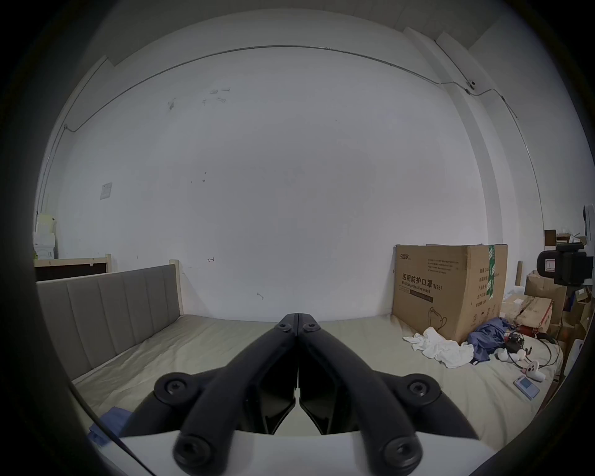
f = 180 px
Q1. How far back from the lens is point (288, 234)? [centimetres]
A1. 108.4 cm

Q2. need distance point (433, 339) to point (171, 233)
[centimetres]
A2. 167.9 cm

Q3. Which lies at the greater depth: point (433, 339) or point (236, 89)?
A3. point (236, 89)

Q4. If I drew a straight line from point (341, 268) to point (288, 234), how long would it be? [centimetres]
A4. 39.6 cm

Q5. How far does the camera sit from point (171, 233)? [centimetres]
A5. 104.3 cm

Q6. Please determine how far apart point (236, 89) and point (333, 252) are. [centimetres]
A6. 159.4 cm

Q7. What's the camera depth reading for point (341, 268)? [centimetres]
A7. 109.1 cm

